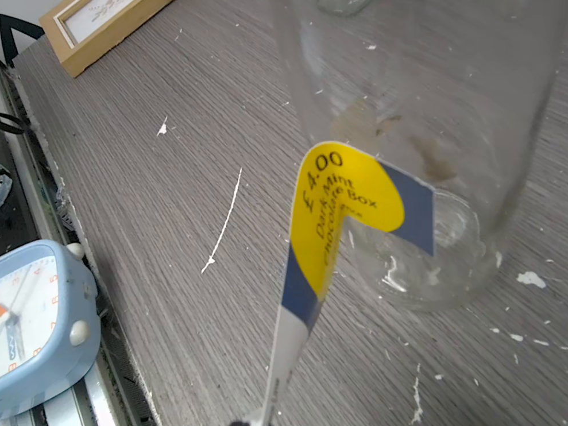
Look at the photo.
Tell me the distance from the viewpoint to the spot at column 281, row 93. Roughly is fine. From the lens, the spot at column 281, row 93 is about 30 centimetres away.
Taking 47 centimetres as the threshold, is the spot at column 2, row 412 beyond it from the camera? No
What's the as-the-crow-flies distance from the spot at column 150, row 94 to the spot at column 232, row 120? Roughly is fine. The distance from the spot at column 150, row 94 to the spot at column 232, row 120 is 11 centimetres.
